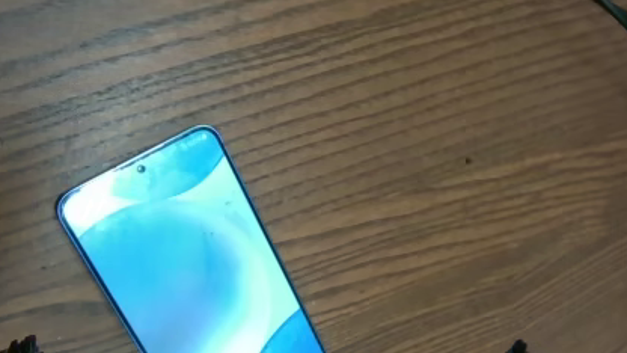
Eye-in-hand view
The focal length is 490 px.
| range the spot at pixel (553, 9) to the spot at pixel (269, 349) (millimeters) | 291 |
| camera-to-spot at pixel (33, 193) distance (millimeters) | 187 |
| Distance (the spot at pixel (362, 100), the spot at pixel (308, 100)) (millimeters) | 33 |
